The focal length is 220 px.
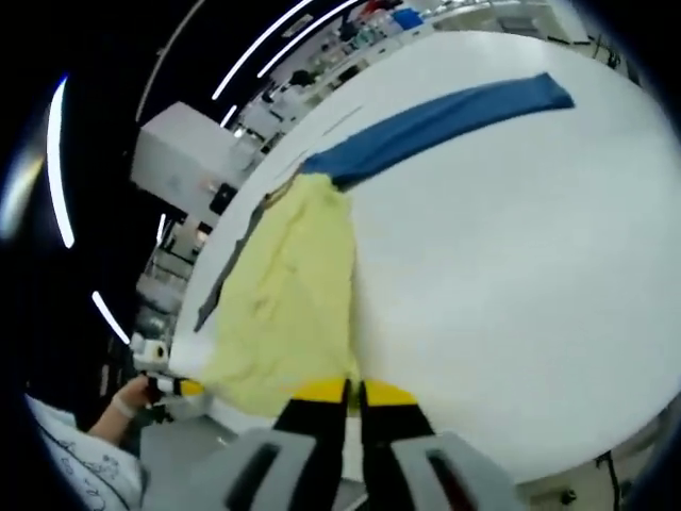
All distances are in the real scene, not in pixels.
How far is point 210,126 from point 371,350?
137.24 inches

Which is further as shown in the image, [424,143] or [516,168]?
[424,143]

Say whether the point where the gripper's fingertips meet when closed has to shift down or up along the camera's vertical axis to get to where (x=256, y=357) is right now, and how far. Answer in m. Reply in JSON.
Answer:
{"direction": "down", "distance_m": 0.037}

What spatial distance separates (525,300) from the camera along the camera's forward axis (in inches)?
3.30

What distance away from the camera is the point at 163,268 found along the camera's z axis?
13.537 ft

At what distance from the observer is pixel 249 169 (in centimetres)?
246.7

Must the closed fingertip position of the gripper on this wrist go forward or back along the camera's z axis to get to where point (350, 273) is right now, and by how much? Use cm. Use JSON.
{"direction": "forward", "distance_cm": 4.9}

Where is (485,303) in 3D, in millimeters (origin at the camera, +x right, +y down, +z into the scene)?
(68, 16, 98)

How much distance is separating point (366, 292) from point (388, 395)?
81 mm

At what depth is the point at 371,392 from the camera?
8.9 centimetres

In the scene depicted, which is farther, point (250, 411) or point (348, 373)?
point (250, 411)

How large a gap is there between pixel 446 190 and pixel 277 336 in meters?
0.201

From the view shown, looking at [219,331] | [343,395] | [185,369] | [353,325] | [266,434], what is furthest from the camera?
[185,369]

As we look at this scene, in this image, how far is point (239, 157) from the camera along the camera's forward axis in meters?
2.278

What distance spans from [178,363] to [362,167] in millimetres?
1118

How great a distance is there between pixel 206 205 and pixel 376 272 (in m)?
3.188

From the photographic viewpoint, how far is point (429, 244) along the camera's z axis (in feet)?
0.443

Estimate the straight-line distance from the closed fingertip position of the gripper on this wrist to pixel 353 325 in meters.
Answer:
0.032

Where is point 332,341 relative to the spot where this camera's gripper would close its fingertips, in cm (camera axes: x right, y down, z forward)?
(-2.4, -0.7, 2.4)

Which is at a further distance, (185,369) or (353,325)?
(185,369)

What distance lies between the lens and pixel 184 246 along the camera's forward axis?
4.397 m

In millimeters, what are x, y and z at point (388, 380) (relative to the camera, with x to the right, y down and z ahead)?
(22, 63, 119)

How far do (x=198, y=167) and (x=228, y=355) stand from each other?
283.3 cm

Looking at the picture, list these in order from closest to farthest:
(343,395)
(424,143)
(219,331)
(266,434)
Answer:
(266,434), (343,395), (424,143), (219,331)

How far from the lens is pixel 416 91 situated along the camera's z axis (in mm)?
256

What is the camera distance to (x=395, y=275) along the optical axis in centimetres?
14.5

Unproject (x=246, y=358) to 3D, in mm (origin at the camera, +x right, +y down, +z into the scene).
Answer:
(-125, 102, 232)
